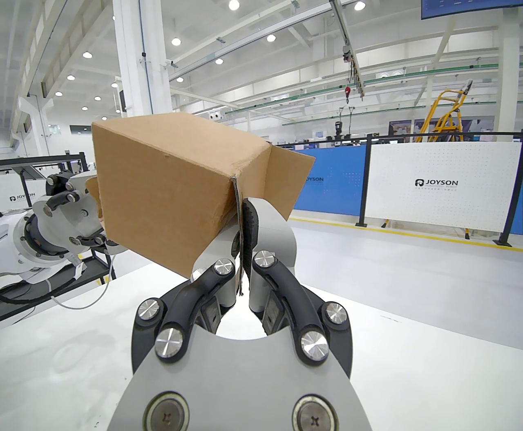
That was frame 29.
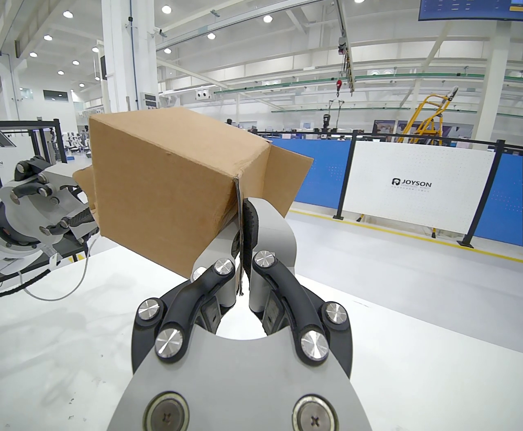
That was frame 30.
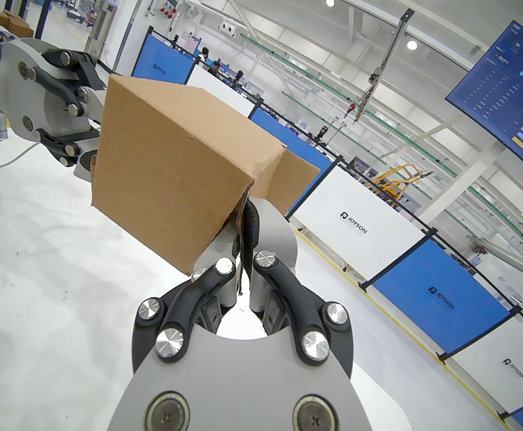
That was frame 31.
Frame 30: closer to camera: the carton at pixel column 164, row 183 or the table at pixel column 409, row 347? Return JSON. {"value": "carton"}
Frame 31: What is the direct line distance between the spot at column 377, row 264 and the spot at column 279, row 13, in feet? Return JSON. {"value_ft": 18.8}
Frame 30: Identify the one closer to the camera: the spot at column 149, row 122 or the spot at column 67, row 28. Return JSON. {"value": "spot at column 149, row 122"}
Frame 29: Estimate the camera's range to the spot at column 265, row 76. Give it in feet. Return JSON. {"value_ft": 16.9}
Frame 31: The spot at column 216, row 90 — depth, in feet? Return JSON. {"value_ft": 9.9}
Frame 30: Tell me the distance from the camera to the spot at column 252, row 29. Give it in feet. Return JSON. {"value_ft": 14.7}
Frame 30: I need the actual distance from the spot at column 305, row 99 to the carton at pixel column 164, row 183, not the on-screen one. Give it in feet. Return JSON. {"value_ft": 19.4}
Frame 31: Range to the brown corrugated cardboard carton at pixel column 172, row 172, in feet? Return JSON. {"value_ft": 0.3}
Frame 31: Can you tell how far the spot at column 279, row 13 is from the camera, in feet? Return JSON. {"value_ft": 14.8}
